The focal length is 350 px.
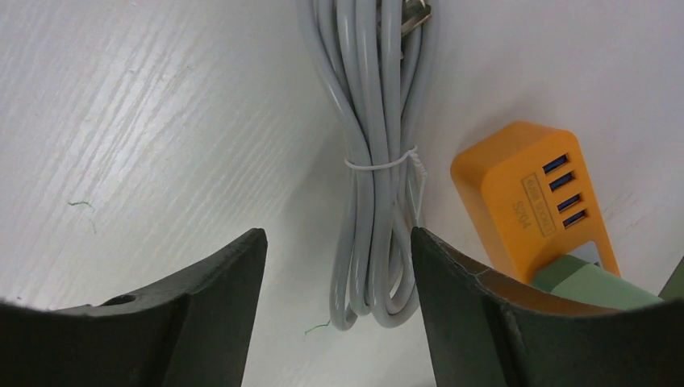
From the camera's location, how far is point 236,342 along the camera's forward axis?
0.108 meters

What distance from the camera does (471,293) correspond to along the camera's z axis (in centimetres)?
8.1

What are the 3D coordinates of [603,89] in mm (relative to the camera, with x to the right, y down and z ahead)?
(137, -55, 180)

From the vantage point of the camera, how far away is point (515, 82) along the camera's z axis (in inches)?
6.78

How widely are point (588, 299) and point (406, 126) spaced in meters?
0.103

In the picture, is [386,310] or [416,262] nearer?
[416,262]

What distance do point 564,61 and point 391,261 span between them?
132mm

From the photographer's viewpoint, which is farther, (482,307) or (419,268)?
(419,268)

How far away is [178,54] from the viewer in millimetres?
149

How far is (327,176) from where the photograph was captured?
0.569 feet

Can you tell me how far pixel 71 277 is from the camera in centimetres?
17.1

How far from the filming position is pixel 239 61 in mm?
153

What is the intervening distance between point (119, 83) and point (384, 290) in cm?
14.8

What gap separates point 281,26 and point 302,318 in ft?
0.492

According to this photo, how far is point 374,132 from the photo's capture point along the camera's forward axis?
13.7 centimetres

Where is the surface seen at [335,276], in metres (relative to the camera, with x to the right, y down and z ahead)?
(-0.002, 0.039, 0.166)

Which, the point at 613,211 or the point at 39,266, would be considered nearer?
the point at 39,266

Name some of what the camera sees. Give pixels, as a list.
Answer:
- tied grey cord (376,121)
